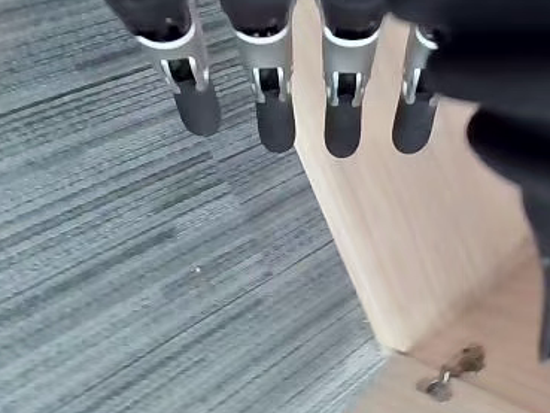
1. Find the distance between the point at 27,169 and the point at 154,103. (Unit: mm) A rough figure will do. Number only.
157
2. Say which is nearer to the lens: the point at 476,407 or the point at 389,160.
point at 476,407
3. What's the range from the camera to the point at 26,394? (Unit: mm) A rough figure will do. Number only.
538
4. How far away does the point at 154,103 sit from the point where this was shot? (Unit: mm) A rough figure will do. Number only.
589
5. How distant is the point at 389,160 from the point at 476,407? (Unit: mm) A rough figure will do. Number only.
349
